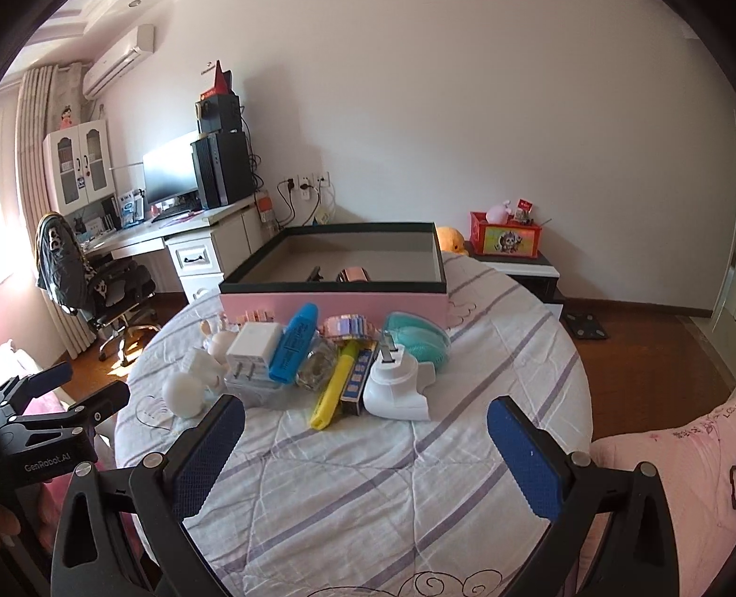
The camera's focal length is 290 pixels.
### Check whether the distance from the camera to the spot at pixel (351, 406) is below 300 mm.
Yes.

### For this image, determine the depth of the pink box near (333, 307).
~322 mm.

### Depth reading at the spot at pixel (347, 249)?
~531 mm.

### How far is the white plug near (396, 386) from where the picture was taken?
~203 mm.

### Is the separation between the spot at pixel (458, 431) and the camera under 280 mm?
Yes.

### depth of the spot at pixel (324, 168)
~1391 mm.

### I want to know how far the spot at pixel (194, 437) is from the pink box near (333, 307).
~252 mm.

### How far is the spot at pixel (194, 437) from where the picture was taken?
~72 mm.

